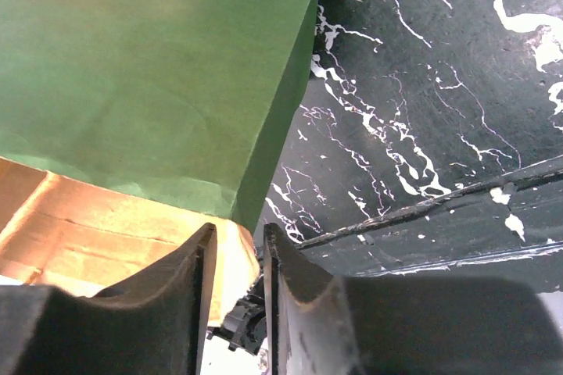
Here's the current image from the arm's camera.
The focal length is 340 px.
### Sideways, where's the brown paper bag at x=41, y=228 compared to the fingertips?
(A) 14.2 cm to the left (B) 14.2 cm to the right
A

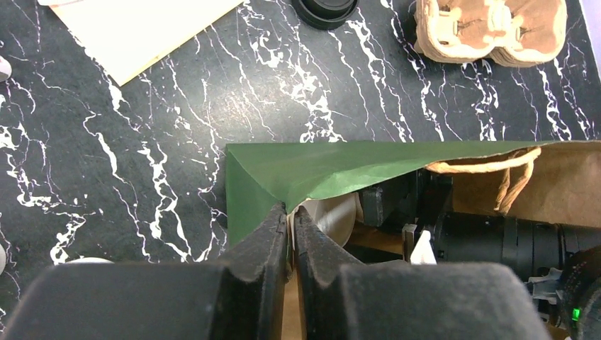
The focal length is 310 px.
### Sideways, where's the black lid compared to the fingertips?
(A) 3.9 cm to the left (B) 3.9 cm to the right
B

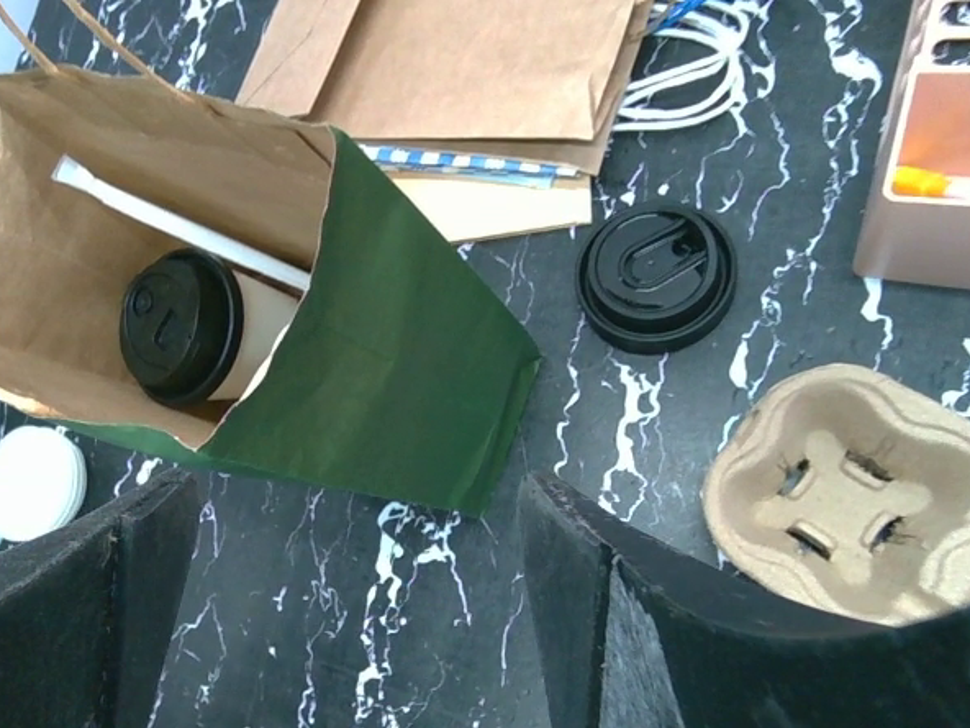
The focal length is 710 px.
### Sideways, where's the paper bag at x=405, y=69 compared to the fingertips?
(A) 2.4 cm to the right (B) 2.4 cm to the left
A

